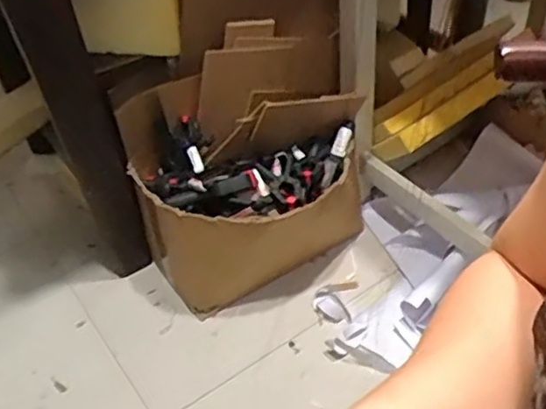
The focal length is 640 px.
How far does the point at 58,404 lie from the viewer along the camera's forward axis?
1.192 meters

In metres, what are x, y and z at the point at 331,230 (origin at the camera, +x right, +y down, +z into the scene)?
(0.131, 0.058, 1.417)

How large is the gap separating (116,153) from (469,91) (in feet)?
2.441

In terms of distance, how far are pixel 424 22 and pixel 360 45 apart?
500 millimetres

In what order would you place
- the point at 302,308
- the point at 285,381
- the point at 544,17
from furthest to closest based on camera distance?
1. the point at 544,17
2. the point at 302,308
3. the point at 285,381

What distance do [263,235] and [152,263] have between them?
0.271 metres

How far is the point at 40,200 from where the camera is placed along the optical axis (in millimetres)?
1661

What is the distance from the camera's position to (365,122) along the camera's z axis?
4.256 ft

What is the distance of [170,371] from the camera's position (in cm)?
122.1

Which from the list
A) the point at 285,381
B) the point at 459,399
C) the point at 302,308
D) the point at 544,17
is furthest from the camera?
the point at 544,17

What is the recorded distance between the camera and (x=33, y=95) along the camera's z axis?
146.6 centimetres

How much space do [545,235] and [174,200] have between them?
2.863 ft

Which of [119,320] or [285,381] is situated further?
[119,320]

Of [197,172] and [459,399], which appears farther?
[197,172]

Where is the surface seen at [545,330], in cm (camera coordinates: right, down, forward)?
(12.0, 5.6, 27.6)

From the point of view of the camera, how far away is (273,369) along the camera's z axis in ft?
3.929

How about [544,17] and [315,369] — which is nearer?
[315,369]

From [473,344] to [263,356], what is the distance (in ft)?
3.017

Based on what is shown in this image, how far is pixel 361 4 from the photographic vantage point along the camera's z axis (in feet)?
3.743

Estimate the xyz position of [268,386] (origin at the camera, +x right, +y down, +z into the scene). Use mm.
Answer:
(-8, 336, 1179)

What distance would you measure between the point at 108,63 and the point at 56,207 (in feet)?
1.963

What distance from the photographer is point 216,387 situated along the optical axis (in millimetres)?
1186

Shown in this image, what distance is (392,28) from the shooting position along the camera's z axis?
1.375 metres
